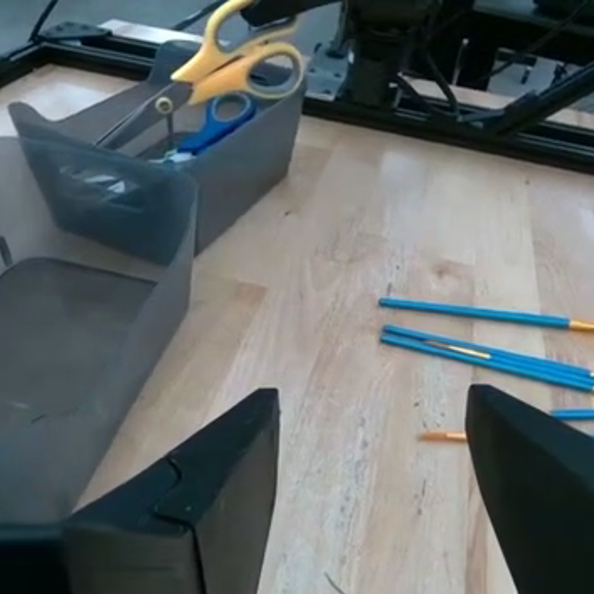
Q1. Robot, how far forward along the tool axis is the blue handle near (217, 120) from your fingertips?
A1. Something like 35.3 cm.

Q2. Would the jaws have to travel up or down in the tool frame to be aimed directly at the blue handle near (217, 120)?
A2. It's up.

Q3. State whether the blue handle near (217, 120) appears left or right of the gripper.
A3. It's left for the blue handle near (217, 120).

